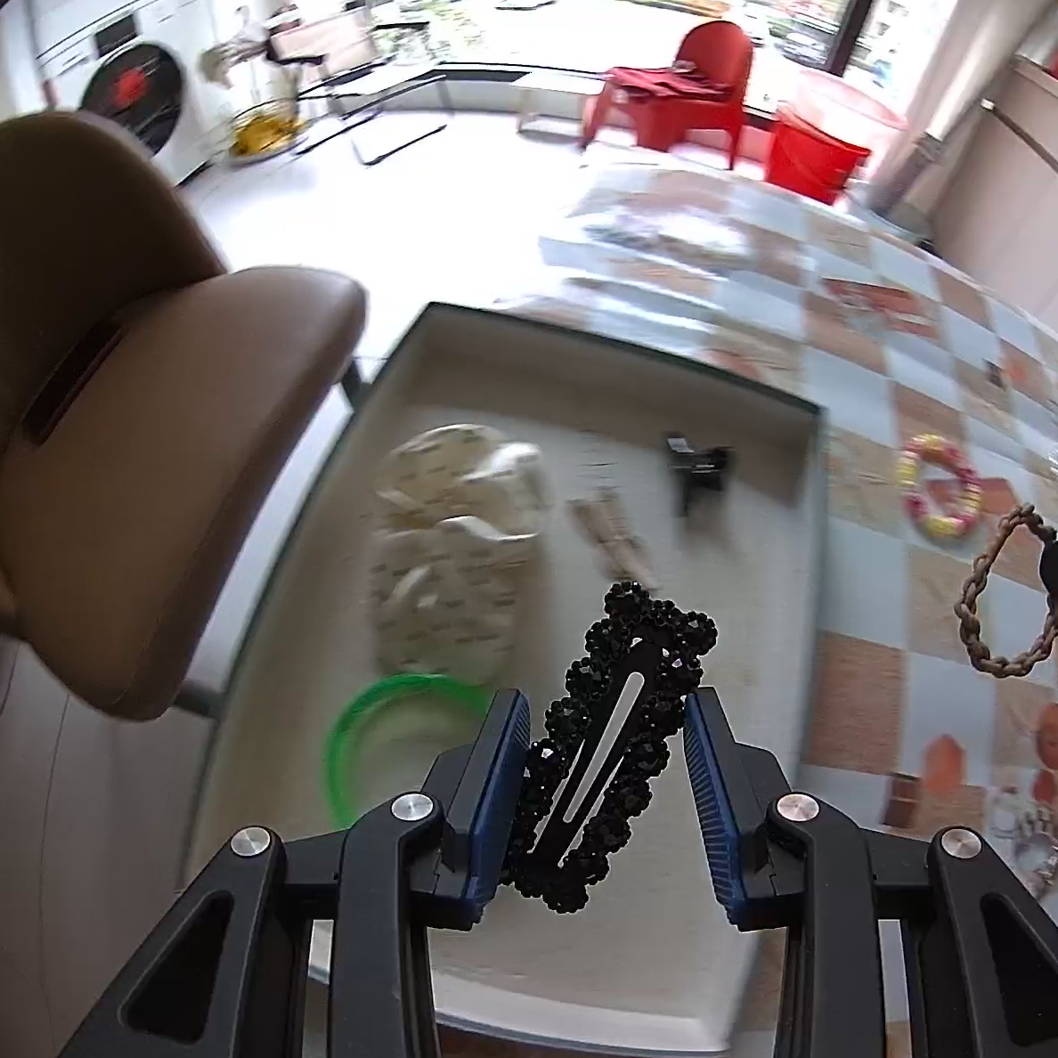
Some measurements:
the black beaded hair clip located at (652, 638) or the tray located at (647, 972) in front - The black beaded hair clip
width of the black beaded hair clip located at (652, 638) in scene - 27 mm
